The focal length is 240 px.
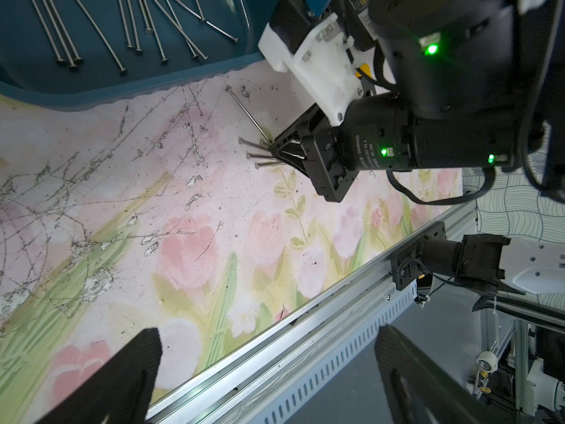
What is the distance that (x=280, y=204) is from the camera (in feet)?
0.998

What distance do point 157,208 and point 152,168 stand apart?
0.036m

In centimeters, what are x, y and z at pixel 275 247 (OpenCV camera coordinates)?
(-1.0, 4.2, 30.4)

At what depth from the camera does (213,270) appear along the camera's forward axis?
25.8cm

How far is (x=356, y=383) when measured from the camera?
414 mm

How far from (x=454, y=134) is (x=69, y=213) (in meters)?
0.283

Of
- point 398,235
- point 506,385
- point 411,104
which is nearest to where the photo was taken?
point 411,104

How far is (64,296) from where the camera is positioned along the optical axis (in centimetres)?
18.4

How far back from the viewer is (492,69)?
114mm

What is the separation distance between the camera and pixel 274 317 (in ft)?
1.019

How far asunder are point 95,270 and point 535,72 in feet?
1.008

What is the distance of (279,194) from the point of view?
11.86 inches

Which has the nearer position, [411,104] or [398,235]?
[411,104]

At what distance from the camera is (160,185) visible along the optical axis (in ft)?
0.723

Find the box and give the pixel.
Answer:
[80, 91]

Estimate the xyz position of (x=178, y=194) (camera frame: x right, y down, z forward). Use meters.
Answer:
(-0.104, -0.016, 0.230)

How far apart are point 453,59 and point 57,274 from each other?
0.949ft

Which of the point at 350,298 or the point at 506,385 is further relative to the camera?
the point at 506,385
